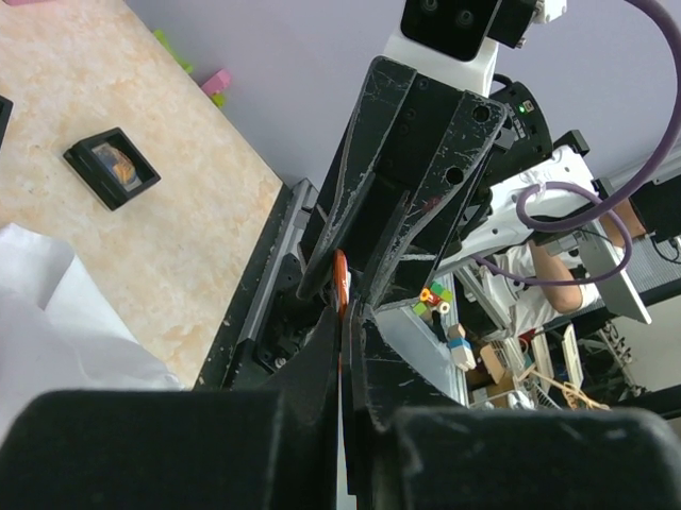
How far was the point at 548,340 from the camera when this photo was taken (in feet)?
12.28

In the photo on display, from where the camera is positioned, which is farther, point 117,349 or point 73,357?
point 117,349

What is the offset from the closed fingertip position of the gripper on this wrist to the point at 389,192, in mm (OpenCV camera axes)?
(21, -49, 71)

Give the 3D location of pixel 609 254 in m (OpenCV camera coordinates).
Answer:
(0.591, -0.001, 0.994)

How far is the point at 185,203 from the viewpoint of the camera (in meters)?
0.56

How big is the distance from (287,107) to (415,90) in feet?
1.96

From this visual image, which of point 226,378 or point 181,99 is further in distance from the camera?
point 181,99

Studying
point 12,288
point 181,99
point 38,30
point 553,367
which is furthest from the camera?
point 553,367

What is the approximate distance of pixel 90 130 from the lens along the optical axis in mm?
487

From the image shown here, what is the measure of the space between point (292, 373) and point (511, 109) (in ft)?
0.81

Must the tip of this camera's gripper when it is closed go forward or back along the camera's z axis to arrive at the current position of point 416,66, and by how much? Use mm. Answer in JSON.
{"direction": "forward", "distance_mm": 80}

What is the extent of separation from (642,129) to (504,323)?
956 millimetres

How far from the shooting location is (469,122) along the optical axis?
20.5 cm

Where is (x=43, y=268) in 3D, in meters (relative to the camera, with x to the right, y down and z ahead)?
(-0.243, 0.011, 0.378)

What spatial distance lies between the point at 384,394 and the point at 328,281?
9.9 cm

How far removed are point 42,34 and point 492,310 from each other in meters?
1.39

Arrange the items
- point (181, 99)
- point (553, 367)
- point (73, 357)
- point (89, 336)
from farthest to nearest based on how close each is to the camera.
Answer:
1. point (553, 367)
2. point (181, 99)
3. point (89, 336)
4. point (73, 357)

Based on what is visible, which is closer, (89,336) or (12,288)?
(12,288)

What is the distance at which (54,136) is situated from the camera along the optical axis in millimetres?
447

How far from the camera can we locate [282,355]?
56.2cm

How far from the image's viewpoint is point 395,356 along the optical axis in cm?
10.0

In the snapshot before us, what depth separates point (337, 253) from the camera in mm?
170

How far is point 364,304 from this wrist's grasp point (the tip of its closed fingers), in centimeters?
1.5

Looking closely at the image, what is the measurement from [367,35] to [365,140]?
0.57 metres

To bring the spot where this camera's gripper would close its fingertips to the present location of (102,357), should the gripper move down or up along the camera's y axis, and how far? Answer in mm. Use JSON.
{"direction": "down", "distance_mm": 63}

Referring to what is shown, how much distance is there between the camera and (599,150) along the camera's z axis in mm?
768

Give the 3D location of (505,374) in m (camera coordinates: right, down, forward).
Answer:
(1.236, 0.894, 3.401)
